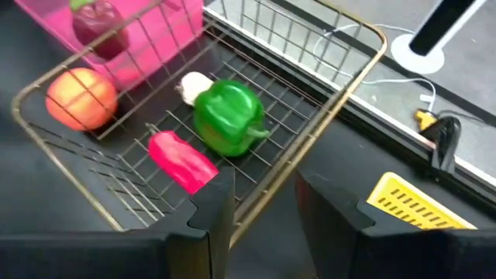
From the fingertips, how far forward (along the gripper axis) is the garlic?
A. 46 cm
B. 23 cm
B.
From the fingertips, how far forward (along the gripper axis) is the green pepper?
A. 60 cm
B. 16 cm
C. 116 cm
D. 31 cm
B.
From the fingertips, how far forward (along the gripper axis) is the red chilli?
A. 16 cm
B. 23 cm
A.
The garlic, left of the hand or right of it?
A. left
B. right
A.
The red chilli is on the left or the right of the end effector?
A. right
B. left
B.
